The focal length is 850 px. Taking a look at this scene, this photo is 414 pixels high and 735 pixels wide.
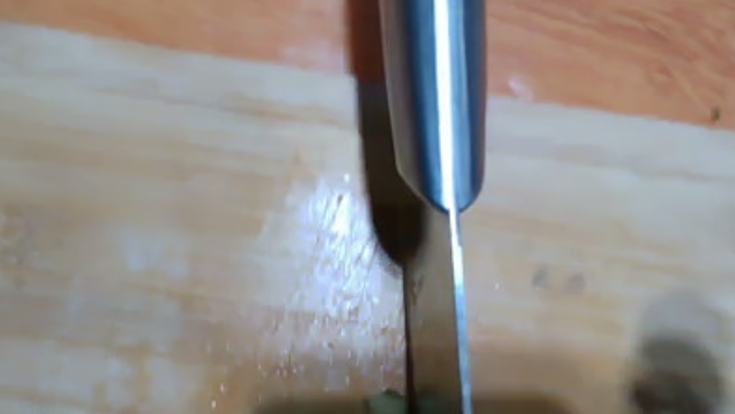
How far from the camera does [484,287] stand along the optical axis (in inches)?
10.70

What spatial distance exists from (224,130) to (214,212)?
24 millimetres

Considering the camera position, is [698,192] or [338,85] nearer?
[338,85]

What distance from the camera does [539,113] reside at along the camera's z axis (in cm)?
27.6

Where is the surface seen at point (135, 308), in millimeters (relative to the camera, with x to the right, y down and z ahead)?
(-66, 29, 235)

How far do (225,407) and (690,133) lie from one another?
6.56 inches

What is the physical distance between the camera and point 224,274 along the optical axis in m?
0.23

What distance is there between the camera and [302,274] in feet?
0.76

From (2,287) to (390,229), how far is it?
116 millimetres

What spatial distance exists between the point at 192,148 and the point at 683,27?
16.8 cm

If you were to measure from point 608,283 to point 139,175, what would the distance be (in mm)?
148

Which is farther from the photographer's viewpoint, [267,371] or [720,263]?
[720,263]

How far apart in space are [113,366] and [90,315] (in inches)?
0.76

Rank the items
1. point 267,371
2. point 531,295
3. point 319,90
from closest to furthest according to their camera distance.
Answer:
point 267,371
point 319,90
point 531,295

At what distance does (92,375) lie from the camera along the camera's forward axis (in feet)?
0.74

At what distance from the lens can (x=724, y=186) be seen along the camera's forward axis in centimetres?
27.6

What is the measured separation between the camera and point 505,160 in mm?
274

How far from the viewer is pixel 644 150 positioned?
0.28 metres

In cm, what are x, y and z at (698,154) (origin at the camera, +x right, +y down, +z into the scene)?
(10.2, -1.6, 27.6)

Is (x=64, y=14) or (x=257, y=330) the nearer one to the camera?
(x=257, y=330)

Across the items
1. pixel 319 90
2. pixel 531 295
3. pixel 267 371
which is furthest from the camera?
pixel 531 295

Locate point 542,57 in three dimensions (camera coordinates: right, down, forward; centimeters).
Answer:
(5.8, -5.0, 29.3)

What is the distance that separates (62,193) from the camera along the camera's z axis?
0.25 meters
